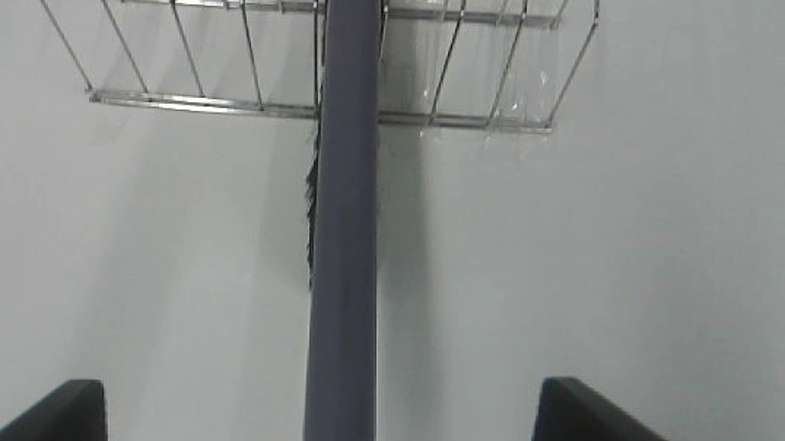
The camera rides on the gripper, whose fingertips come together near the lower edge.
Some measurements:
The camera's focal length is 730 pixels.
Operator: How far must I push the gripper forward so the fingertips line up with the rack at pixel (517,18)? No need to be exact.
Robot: About 0.41 meters.
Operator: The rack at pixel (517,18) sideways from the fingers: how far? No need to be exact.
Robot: 0.14 meters to the right, roughly.
